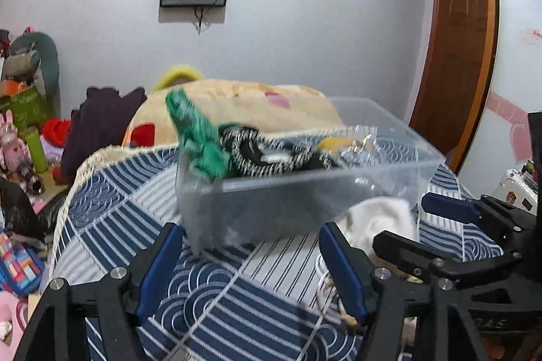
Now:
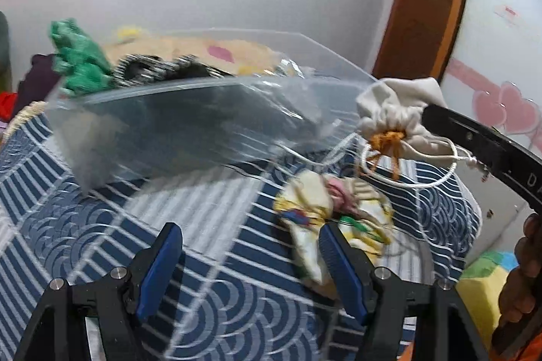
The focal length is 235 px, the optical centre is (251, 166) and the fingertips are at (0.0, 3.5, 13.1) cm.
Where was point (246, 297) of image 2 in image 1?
[344, 338]
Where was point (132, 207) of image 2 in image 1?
[244, 268]
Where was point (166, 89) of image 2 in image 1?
[294, 181]
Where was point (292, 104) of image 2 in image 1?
[380, 184]
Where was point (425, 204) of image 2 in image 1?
[468, 254]
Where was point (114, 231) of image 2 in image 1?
[230, 289]
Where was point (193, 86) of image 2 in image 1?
[315, 179]
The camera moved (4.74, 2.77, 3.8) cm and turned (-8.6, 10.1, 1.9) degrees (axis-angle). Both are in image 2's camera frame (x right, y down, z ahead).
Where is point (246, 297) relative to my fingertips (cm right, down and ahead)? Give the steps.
In image 1: (344, 338)
Lens distortion: too large to triangulate
Depth by eye ≈ 11.3 cm
Right of the camera ≈ -0.3 cm
Down from the camera ≈ 7.1 cm
Offset = (right, down, depth) − fingertips = (-0.3, 7.1, 11.3) − (0.0, 3.5, 13.1) = (-0.3, 3.6, -1.8) cm
Between the fingers? no
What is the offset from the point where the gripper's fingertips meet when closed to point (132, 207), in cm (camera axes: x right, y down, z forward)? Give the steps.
In image 1: (244, 268)
Lens distortion: too large to triangulate
Depth by eye ≈ 14.4 cm
Right of the camera ≈ -8.1 cm
Down from the camera ≈ 2.8 cm
Offset = (right, down, depth) − fingertips = (-8.1, 2.8, 14.4) − (0.0, 3.5, 13.1) = (-8.1, -0.7, 1.3) cm
Between the fingers? no
